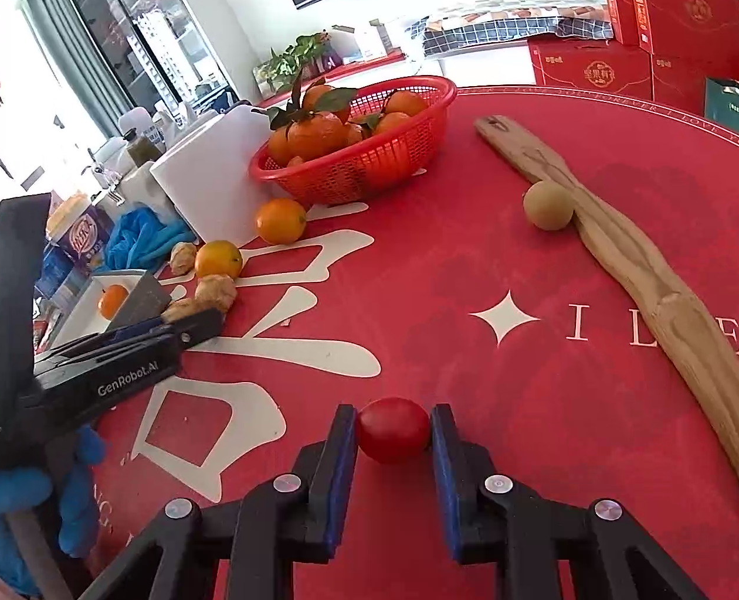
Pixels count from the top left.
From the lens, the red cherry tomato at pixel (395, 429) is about 11 cm away.
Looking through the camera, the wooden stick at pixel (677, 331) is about 10 cm away.
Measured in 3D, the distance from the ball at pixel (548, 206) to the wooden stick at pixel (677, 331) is 8 cm.
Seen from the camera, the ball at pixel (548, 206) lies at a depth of 15 cm.
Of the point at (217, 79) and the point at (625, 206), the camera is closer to the point at (625, 206).
